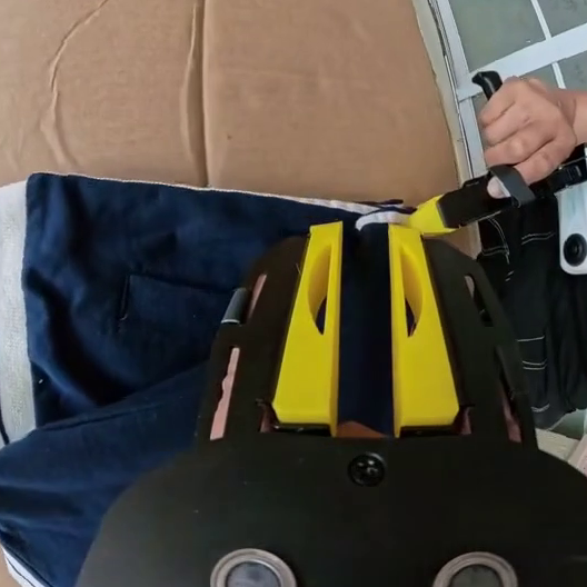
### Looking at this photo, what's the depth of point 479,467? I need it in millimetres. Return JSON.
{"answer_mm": 48}

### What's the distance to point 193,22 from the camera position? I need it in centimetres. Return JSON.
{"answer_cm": 18.5}

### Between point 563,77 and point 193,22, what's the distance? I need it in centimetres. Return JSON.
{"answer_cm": 158.2}

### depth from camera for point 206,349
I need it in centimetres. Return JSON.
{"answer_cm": 19.6}

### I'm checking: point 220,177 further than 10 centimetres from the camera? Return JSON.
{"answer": true}

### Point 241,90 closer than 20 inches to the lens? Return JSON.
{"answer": true}

